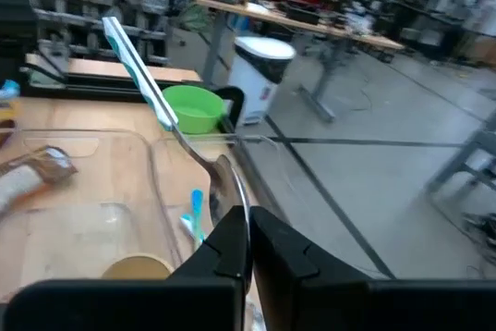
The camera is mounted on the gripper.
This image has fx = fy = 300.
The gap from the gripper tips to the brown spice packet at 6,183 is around 0.350 m.
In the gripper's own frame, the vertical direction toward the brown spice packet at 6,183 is down.
